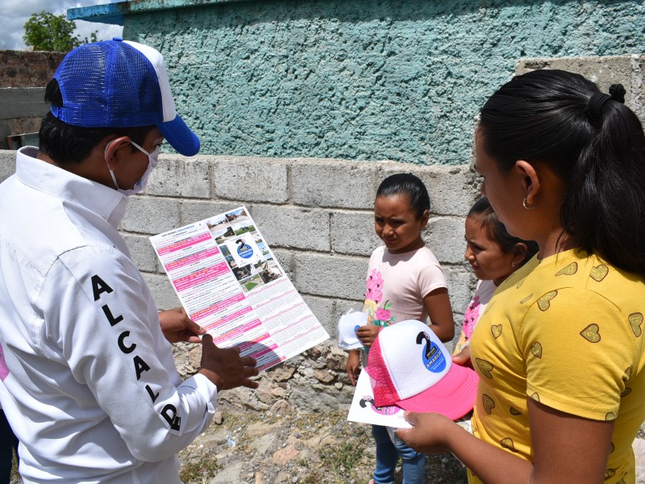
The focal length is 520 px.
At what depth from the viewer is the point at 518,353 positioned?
1.06 m

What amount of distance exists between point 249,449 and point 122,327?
8.22 feet

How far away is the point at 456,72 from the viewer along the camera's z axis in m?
3.07

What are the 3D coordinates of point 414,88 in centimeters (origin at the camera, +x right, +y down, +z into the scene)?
(56, -93, 319)

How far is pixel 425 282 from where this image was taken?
98.4 inches

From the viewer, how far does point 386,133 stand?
3.31m

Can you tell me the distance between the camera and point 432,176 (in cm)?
307

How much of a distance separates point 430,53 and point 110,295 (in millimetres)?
2516

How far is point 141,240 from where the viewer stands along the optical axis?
13.4 feet

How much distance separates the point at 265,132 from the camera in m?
3.68

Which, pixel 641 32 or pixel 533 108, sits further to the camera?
pixel 641 32

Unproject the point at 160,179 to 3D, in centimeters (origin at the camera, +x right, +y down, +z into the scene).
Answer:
(-120, -46, 390)

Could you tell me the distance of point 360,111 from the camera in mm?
3352

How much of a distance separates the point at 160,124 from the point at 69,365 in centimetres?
68

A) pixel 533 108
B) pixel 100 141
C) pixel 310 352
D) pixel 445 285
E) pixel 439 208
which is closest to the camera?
pixel 533 108

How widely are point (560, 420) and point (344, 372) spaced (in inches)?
107

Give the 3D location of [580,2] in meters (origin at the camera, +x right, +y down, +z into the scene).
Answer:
(1.35, -1.25, 2.74)

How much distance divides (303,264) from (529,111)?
8.71ft

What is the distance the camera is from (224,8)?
363 cm

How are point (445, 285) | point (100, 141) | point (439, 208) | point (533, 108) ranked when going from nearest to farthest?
1. point (533, 108)
2. point (100, 141)
3. point (445, 285)
4. point (439, 208)

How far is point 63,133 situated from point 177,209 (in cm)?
256

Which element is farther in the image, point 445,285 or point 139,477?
point 445,285

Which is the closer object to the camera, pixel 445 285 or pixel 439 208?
pixel 445 285
